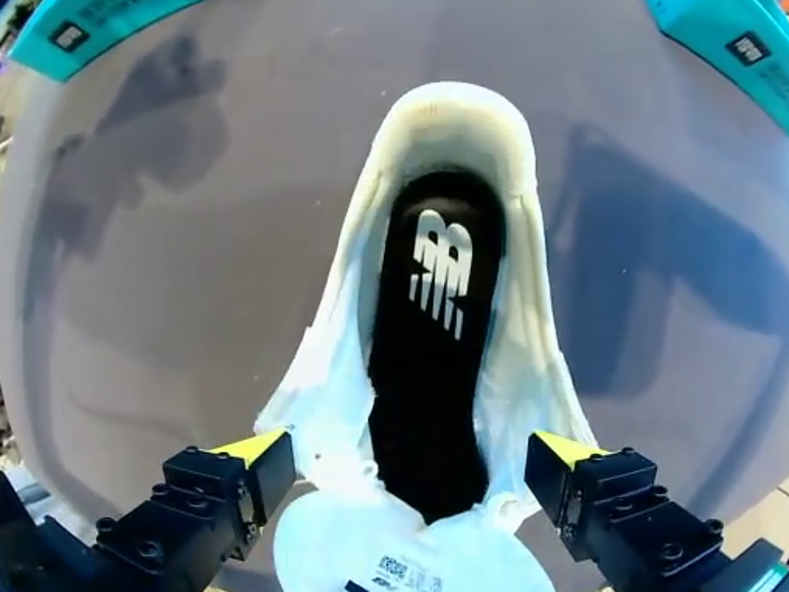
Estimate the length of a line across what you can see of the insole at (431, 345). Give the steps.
True span: about 5.4 cm
Edge pixels: (373, 342), (483, 349)
Span in the image = sqrt((483 - 373)^2 + (349 - 342)^2) = 110 px
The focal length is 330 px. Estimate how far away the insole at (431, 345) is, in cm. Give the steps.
Distance = focal length * true span / span in the image = 330 * 5.4 / 110 = 16.2 cm
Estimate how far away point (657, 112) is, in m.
0.180
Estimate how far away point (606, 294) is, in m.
0.197
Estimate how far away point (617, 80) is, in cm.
17.7
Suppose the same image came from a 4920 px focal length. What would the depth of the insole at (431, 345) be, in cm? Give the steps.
Distance = focal length * true span / span in the image = 4920 * 5.4 / 110 = 241.5 cm
